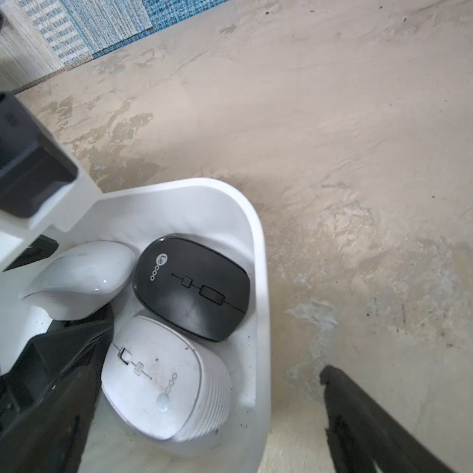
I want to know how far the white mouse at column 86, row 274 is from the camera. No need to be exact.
That's 0.23 metres.
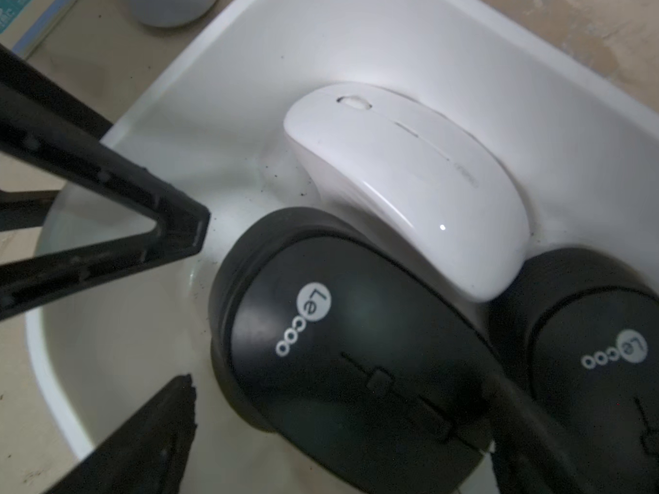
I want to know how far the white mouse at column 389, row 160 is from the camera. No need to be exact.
That's 0.12 metres.
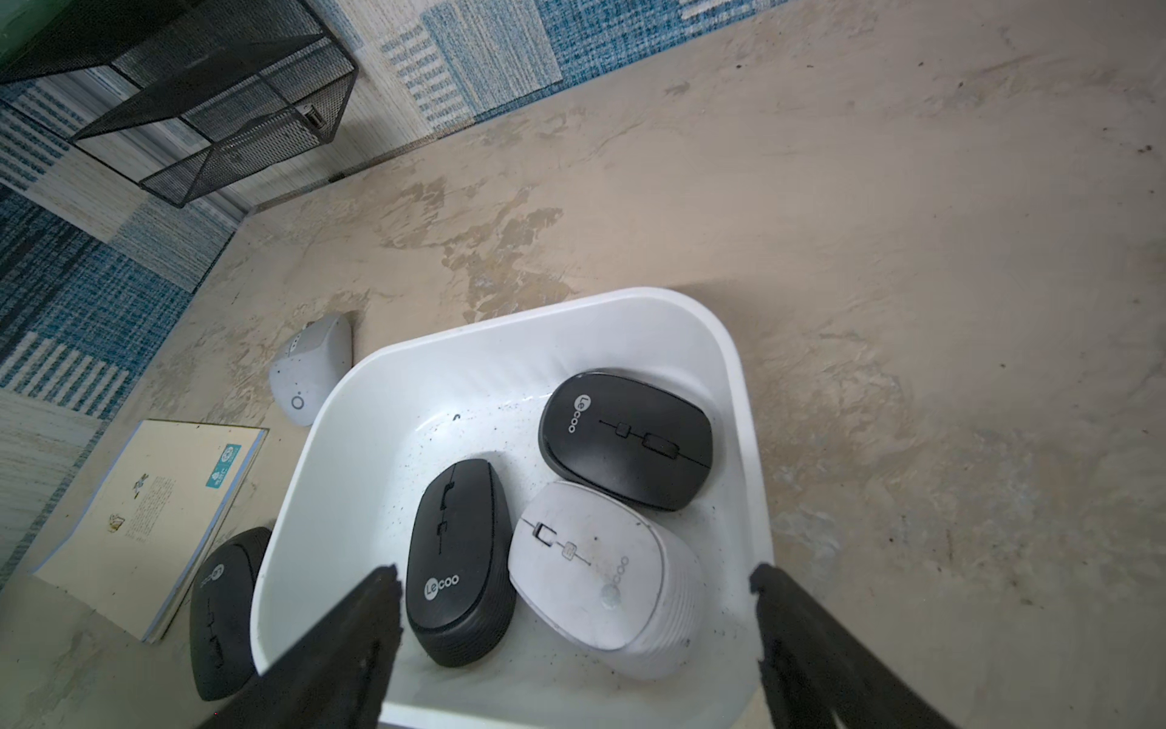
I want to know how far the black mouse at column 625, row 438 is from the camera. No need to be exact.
That's 0.21 metres.
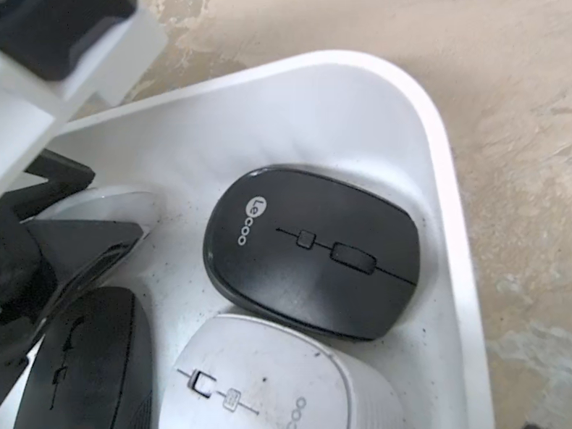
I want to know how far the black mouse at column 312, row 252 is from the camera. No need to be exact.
That's 0.19 metres.
